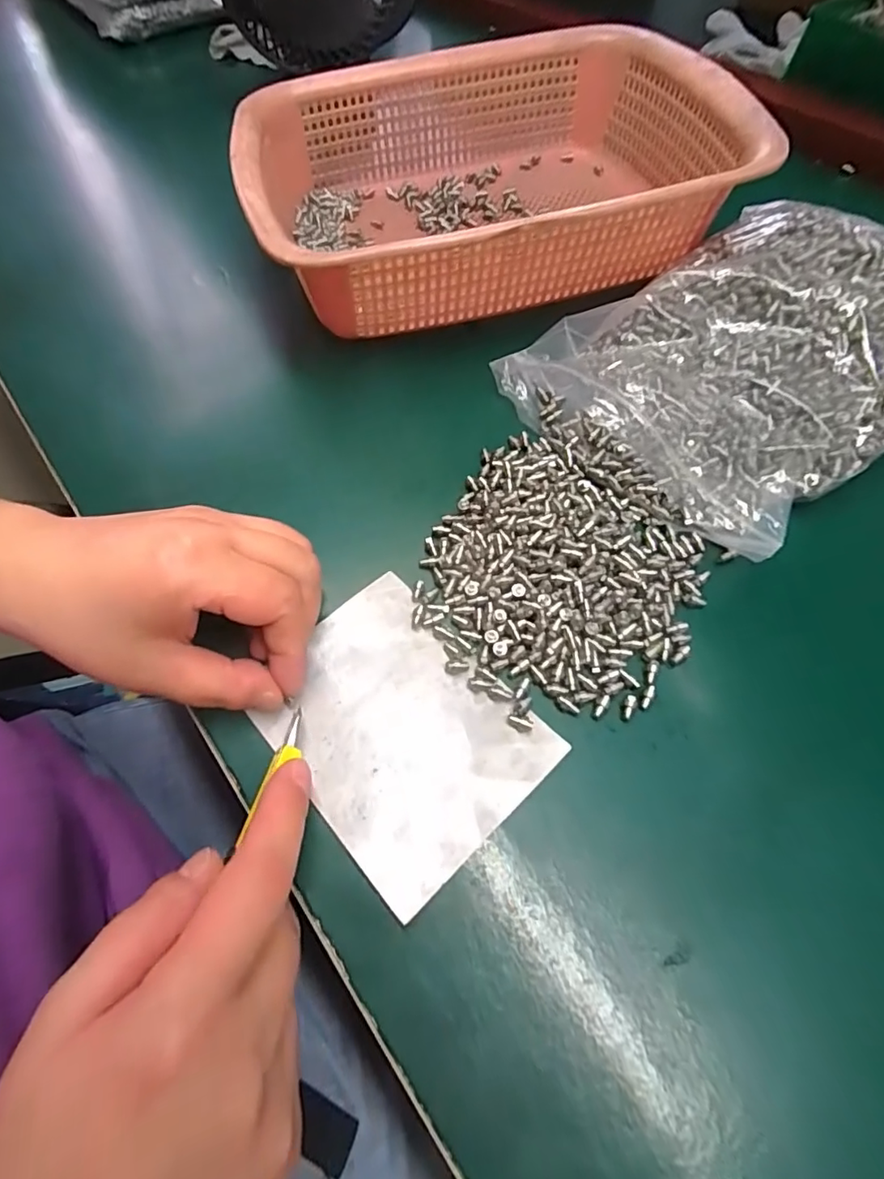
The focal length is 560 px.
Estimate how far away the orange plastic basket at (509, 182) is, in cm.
35.9
